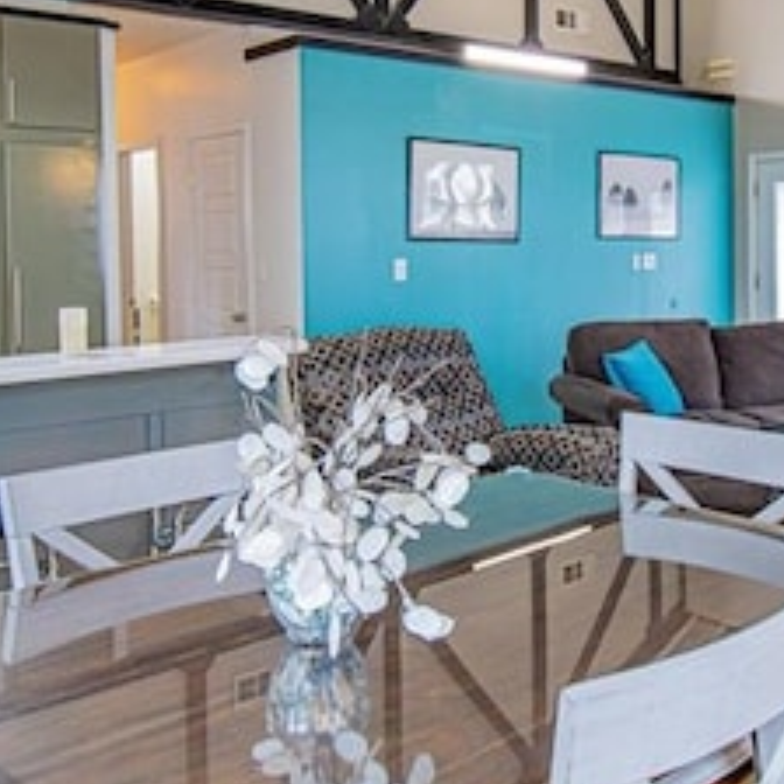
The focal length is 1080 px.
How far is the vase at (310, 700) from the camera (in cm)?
142.2
